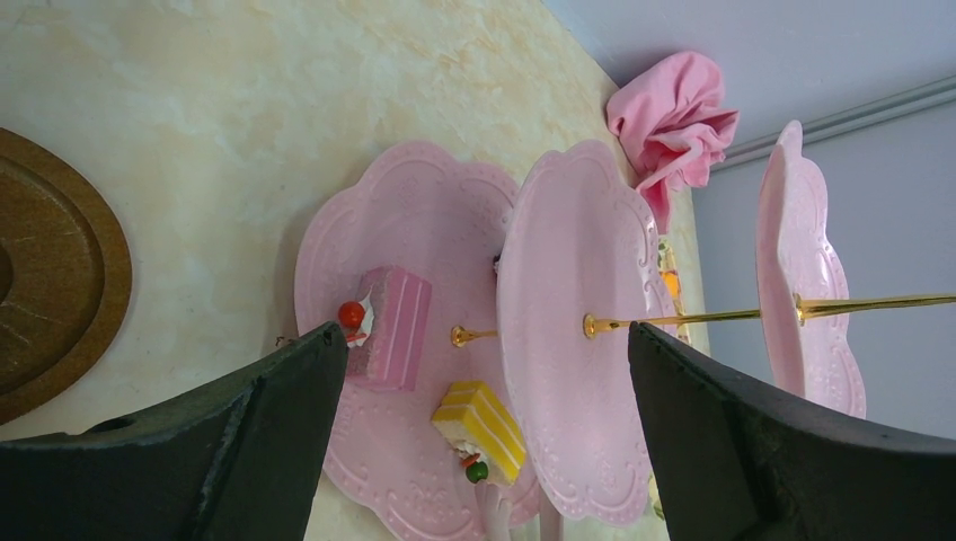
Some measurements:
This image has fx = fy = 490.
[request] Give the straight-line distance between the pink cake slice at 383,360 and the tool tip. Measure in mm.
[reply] 119mm.
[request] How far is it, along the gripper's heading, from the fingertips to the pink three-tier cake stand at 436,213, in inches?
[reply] 6.6in.
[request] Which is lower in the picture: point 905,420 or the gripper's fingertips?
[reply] Point 905,420.
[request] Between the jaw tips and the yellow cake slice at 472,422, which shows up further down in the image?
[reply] The yellow cake slice at 472,422.
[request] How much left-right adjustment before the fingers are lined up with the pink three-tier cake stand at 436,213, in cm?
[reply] Left 3.5cm.
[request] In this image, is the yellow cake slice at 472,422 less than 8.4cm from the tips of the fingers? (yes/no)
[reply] No.
